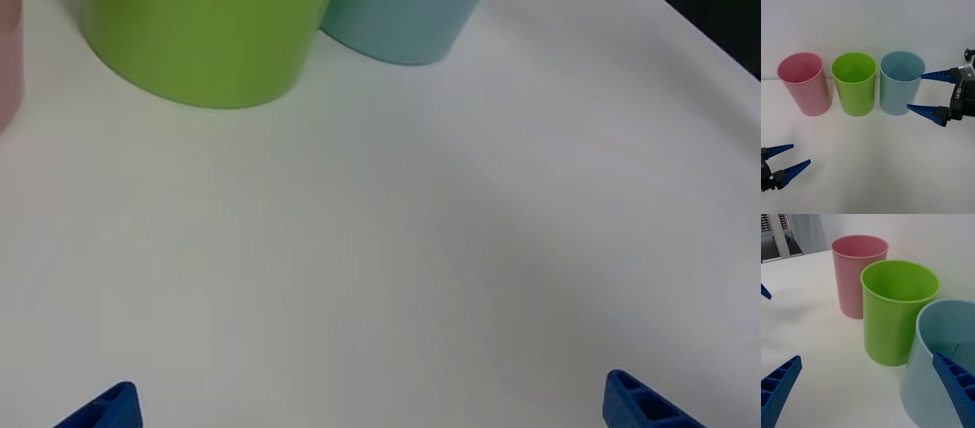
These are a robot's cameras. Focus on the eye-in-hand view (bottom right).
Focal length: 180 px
1. Which is closest to the camera between the green bin located at 897,312 and the pink bin located at 857,274? Use a full sentence.
Of the green bin located at 897,312 and the pink bin located at 857,274, the one in front from the camera's view is the green bin.
2. For this image, determine the depth of the blue bin located at 928,384. A rough figure will do. Use a full sentence.
The estimated depth of the blue bin located at 928,384 from the camera is 28 centimeters.
3. In the actual world, the green bin located at 897,312 is how far from the pink bin located at 857,274? A rough figure will do. Use a full sentence.
In the real scene, the green bin located at 897,312 and the pink bin located at 857,274 are separated by 18 centimeters, point to point.
4. How far does point 786,335 lie from the point of view of this shot? A rough figure will do. Use a full sentence.
From where the picture was taken, point 786,335 is about 54 centimeters away.
